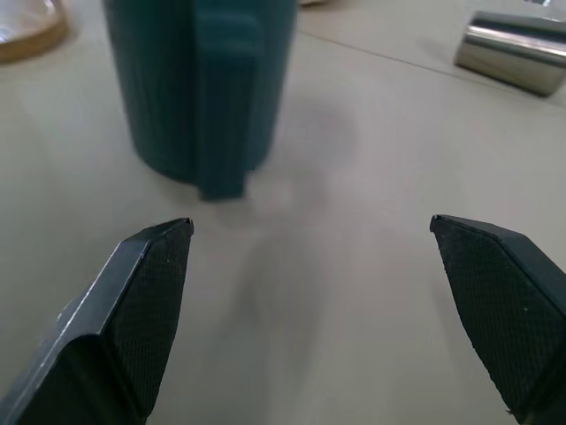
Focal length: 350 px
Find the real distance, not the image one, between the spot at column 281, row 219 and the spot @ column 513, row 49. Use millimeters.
261
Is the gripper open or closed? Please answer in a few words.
The gripper is open.
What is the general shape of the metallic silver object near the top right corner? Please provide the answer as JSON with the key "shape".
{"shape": "cylindrical"}
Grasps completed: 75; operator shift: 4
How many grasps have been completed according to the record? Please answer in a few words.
75 grasps
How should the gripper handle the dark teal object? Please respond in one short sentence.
Centre the jaws around its sides and close them gently.
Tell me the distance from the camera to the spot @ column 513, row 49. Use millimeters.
277
